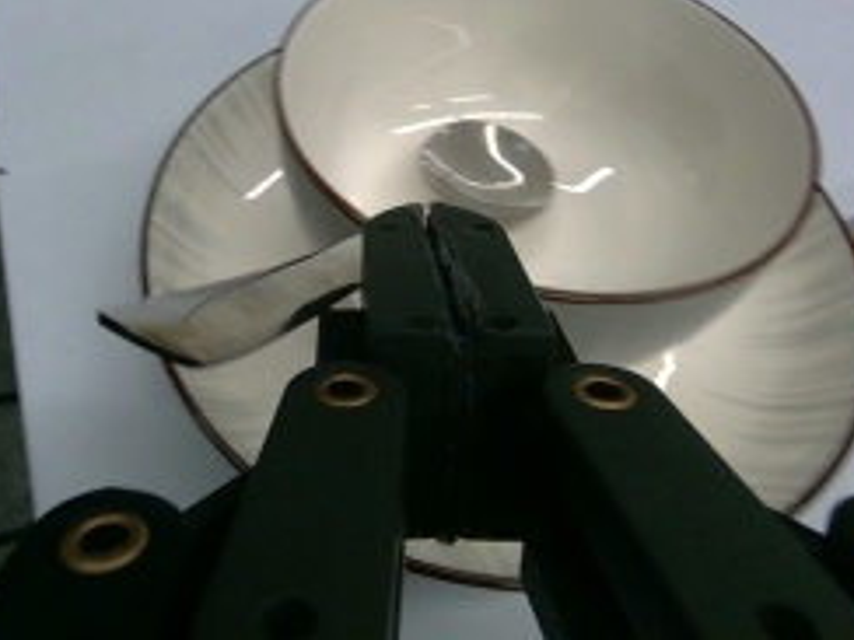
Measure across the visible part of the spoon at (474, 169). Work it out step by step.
True size ≈ 3.3 cm
Opposite edges: (425, 169), (551, 169)
Apparent size = 551 - 425 = 126 px
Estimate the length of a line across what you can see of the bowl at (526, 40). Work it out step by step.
True size ≈ 11.5 cm
Opposite edges: (298, 14), (800, 219)
Apparent size = sqrt((800 - 298)^2 + (219 - 14)^2) = 542 px
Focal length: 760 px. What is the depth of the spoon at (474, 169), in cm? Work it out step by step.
Depth = focal length * true size / apparent size = 760 * 3.3 / 126 = 19.9 cm
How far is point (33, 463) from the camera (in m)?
0.183
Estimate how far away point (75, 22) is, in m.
0.298
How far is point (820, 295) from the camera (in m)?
0.192
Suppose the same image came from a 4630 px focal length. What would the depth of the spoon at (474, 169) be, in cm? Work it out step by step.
Depth = focal length * true size / apparent size = 4630 * 3.3 / 126 = 121.3 cm
